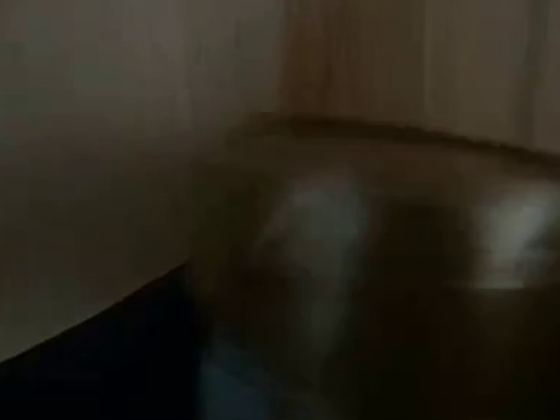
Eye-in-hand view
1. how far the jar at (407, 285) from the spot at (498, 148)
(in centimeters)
3.1 centimetres
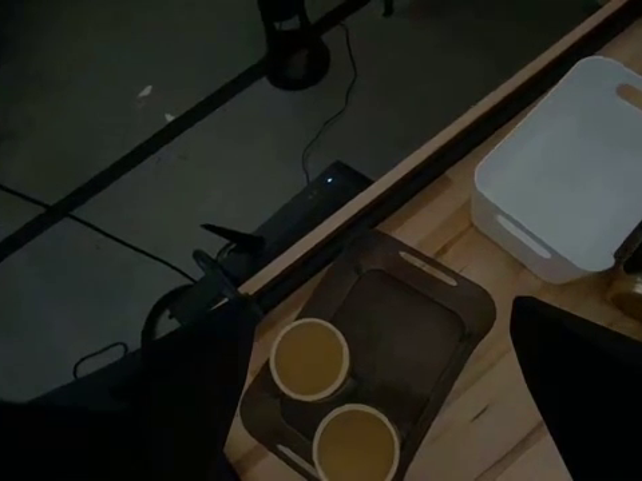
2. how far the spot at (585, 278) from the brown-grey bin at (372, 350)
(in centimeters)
22.1 centimetres
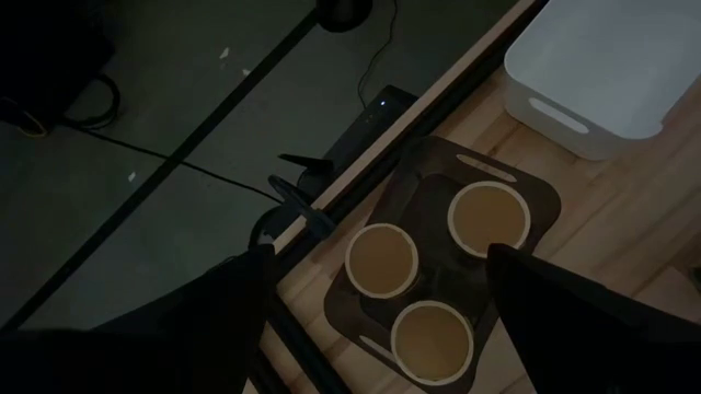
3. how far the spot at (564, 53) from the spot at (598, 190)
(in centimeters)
15.0 centimetres
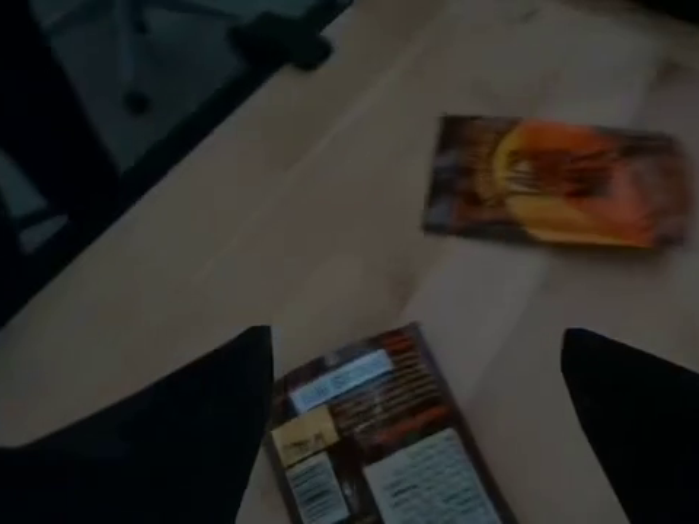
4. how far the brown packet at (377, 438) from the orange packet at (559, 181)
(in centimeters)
15.4 centimetres
